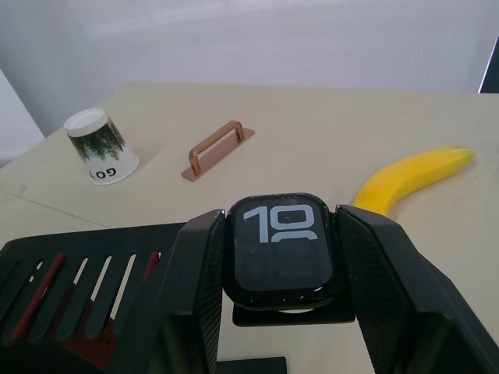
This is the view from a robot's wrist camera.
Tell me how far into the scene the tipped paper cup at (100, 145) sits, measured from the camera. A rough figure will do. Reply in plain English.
I'd estimate 43 cm.
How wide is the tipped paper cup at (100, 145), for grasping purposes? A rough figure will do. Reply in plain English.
Something like 6 cm.
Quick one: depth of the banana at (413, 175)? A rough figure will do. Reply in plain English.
The camera is 32 cm from the banana at (413, 175).
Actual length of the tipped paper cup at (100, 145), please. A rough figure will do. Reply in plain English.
Roughly 11 cm.
